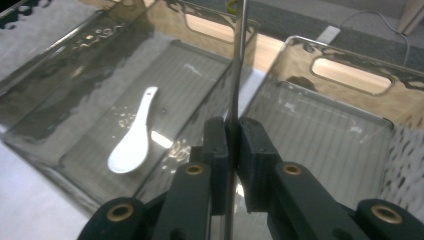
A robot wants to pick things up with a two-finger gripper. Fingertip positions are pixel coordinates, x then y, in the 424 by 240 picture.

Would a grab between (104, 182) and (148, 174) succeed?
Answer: No

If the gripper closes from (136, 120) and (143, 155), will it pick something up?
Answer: No

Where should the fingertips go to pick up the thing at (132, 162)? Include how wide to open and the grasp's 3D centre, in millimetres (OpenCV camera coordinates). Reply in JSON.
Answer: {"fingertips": [[126, 129], [159, 129]], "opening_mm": 45, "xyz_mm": [-90, 12, 284]}

